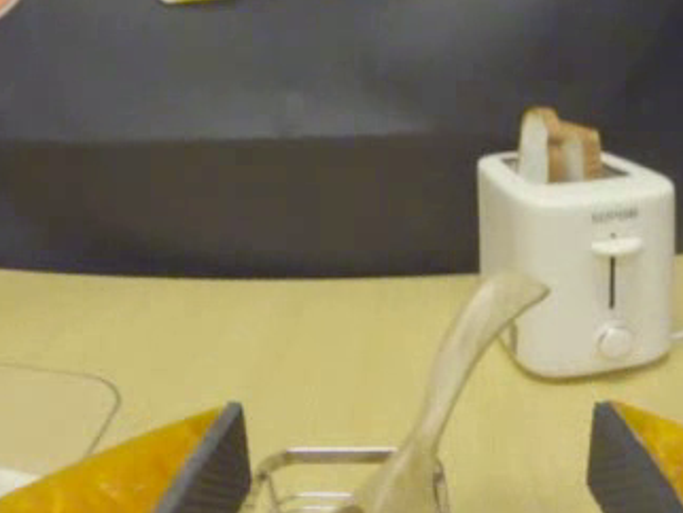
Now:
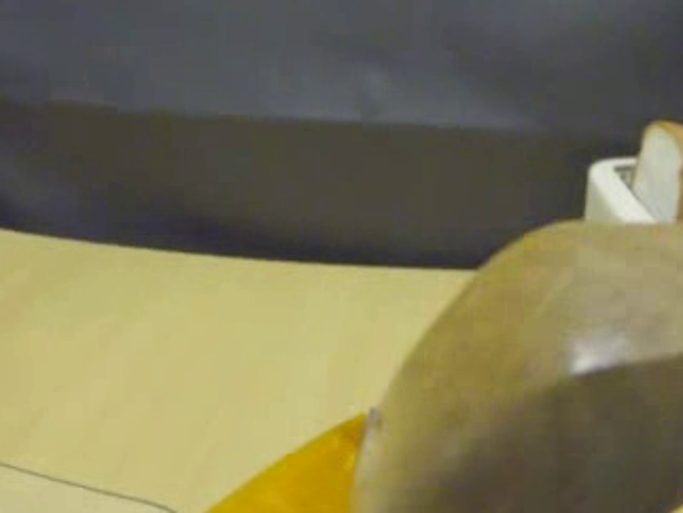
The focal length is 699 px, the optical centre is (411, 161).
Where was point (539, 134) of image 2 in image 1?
[435, 136]
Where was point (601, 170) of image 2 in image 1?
[489, 162]
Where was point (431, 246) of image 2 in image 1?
[351, 257]
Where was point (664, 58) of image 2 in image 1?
[538, 61]
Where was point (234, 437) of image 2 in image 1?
[166, 393]
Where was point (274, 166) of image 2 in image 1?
[205, 186]
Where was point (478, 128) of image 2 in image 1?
[380, 138]
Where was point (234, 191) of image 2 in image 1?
[170, 213]
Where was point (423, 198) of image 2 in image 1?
[337, 206]
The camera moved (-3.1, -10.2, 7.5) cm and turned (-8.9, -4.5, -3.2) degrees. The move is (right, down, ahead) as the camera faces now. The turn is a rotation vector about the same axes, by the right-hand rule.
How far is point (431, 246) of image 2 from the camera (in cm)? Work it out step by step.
In image 1: (351, 257)
Lens distortion: too large to triangulate
Depth by eye ≈ 68.5 cm
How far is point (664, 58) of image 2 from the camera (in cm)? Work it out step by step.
In image 1: (538, 61)
Lens distortion: too large to triangulate
Depth by eye ≈ 55.8 cm
